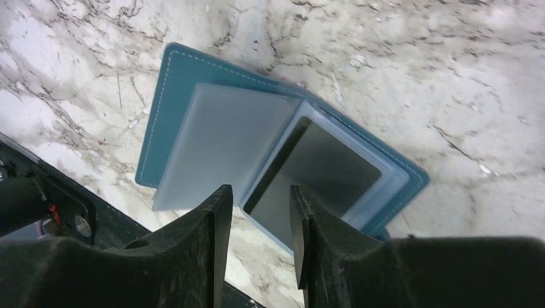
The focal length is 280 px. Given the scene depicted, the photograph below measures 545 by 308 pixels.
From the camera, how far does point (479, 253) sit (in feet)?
0.11

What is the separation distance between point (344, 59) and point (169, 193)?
123 millimetres

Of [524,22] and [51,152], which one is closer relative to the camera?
[524,22]

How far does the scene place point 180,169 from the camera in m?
0.15

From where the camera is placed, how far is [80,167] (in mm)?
312

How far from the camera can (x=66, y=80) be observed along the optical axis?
0.874ft

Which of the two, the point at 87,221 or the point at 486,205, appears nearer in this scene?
the point at 486,205

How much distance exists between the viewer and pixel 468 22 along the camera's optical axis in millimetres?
119

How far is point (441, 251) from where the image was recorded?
0.108 ft

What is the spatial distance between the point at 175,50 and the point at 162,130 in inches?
1.89

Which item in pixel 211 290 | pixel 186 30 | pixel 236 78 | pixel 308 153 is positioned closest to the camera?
pixel 211 290

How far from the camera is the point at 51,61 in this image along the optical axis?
10.52 inches

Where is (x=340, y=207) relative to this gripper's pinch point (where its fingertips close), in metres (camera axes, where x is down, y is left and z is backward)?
(0.012, -0.046, -0.015)

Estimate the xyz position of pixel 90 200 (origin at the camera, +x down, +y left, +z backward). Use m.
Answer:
(0.053, 0.218, -0.327)

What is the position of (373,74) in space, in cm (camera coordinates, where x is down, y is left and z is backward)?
(-4.2, -5.1, -14.2)

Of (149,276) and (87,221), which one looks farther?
(87,221)

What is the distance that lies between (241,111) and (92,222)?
300mm

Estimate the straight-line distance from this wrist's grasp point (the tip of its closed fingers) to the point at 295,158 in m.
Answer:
0.03

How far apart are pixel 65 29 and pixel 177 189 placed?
0.653 ft

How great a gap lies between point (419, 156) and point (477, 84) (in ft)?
0.14

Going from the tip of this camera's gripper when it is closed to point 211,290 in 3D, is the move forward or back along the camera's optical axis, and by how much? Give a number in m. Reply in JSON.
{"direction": "back", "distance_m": 0.055}

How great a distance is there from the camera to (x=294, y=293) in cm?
22.2

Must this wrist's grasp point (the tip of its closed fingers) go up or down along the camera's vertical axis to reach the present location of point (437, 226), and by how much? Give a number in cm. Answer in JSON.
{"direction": "down", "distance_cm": 2.1}

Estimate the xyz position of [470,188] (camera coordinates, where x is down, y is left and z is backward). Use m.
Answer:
(0.017, -0.099, -0.140)

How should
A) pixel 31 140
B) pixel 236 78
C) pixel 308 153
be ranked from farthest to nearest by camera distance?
pixel 31 140 → pixel 308 153 → pixel 236 78

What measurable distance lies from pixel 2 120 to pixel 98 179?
0.19 m

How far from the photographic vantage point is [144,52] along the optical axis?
0.686 feet
